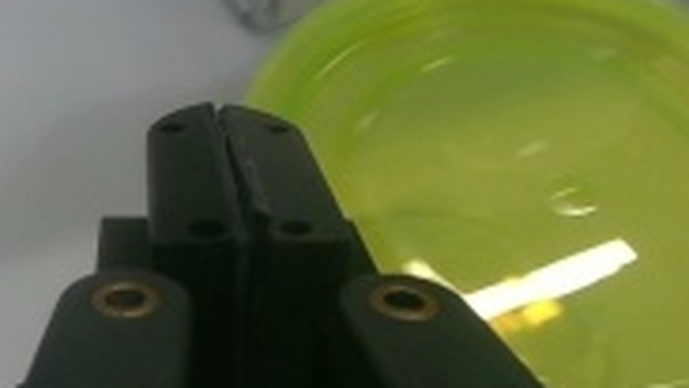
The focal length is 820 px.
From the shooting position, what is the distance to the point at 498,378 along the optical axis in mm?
73

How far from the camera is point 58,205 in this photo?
183mm

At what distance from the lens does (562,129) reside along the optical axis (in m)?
0.194

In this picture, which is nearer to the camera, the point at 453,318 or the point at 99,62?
the point at 453,318

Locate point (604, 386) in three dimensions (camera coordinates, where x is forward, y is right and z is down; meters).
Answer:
(0.166, 0.047, 0.036)

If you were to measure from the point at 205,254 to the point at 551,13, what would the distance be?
0.139 m

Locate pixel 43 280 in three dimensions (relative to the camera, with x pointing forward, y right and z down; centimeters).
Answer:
(17.1, -6.6, 1.9)

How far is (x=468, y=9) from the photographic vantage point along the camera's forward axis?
0.195 metres

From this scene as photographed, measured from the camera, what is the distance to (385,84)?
184 millimetres

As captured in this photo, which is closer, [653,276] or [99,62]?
[653,276]

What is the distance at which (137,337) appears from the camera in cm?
7.2

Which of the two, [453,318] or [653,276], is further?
[653,276]

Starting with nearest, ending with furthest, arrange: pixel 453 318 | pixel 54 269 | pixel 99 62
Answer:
pixel 453 318
pixel 54 269
pixel 99 62

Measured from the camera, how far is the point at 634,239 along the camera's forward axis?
0.187 metres

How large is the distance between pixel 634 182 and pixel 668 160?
0.011m

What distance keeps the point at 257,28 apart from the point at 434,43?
0.061 m

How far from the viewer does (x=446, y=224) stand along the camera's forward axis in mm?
176

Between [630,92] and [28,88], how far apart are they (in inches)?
5.66

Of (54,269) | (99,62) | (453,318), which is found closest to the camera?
(453,318)

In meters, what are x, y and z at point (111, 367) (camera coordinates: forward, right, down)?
(0.067, -0.020, 0.015)

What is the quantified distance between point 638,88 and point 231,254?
0.142m

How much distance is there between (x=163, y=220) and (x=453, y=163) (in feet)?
0.338

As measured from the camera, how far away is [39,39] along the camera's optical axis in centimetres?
21.1
